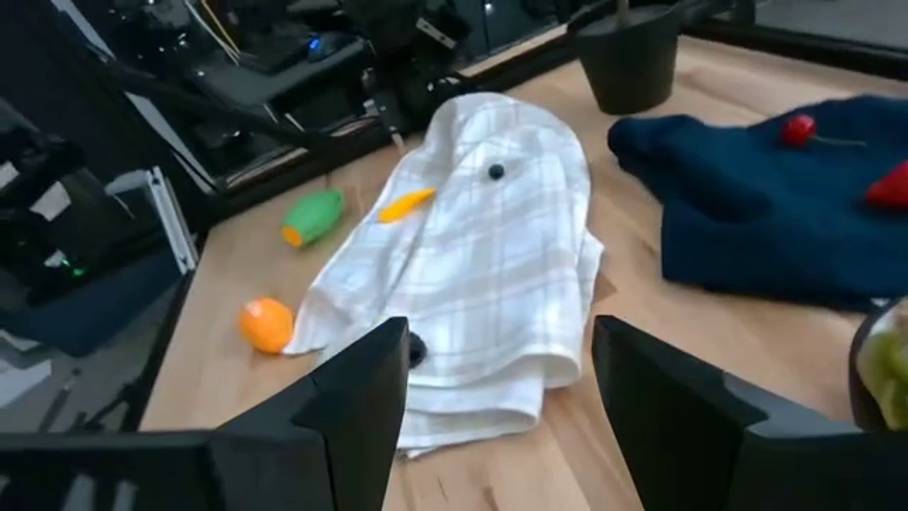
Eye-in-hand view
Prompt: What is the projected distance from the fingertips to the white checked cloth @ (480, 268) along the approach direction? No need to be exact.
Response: 241 millimetres

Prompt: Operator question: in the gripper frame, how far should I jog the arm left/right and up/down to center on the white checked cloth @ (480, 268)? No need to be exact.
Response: 3 millimetres right / 80 millimetres down

